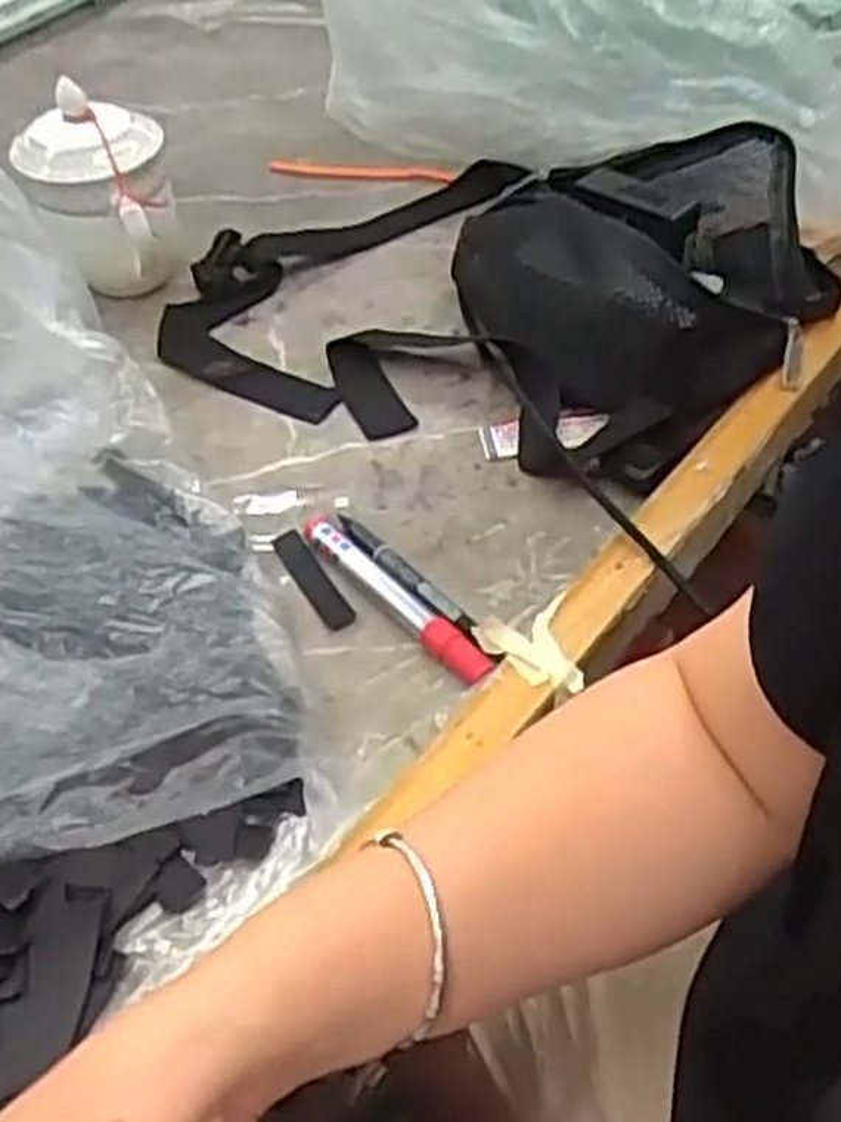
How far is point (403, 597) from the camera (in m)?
0.534
